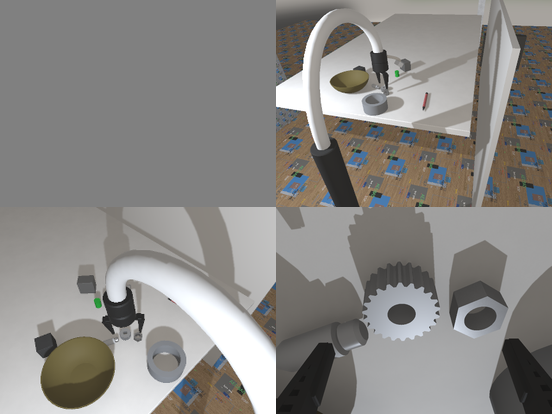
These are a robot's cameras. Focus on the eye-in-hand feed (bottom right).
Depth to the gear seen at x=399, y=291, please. Roughly 114 mm
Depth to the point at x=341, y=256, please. Roughly 121 mm
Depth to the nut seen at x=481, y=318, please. Roughly 145 mm
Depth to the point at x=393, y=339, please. Roughly 134 mm
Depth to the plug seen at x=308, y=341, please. Roughly 136 mm
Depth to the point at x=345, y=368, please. Roughly 175 mm
